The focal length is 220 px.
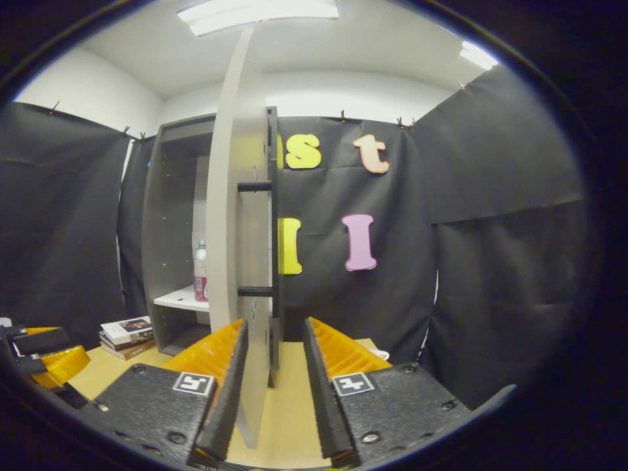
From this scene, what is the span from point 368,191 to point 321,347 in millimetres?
1087

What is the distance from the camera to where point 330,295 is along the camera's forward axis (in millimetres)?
1034

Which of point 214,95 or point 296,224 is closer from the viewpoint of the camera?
point 296,224

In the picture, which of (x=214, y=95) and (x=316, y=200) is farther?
(x=214, y=95)

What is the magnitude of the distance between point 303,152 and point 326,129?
0.250 metres

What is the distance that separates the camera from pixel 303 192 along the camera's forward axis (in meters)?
1.085

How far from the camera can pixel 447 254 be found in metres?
0.974

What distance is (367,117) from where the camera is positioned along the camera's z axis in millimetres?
1160

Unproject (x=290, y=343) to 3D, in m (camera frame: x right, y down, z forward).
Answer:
(-0.097, 0.632, 0.957)

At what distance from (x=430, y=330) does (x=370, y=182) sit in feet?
3.499

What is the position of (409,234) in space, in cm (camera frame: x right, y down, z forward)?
(52.5, -0.9, 106.3)

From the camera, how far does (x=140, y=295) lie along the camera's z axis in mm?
804

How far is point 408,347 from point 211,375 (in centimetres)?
138.2

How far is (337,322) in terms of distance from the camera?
1030 mm

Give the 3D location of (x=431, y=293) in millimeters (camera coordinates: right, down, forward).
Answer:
(694, 362, 1041)

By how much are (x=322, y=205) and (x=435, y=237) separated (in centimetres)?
67.8

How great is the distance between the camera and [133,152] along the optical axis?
0.891m

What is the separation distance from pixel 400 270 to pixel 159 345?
43.74 inches

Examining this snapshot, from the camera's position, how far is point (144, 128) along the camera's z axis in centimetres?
114.0

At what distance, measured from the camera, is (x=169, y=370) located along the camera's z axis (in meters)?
0.051
